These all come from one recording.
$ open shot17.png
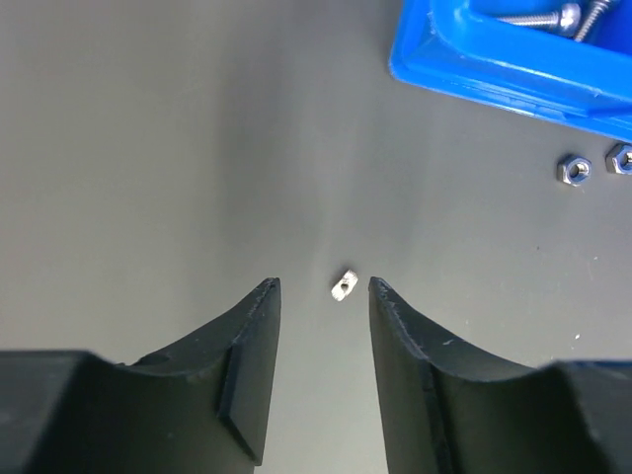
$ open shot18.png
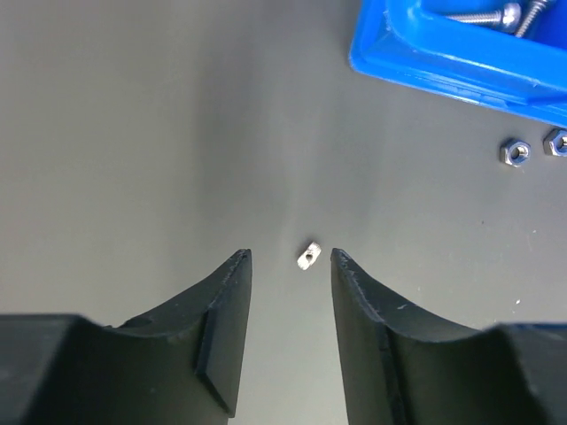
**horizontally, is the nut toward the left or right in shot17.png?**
right

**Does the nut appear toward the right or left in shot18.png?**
right

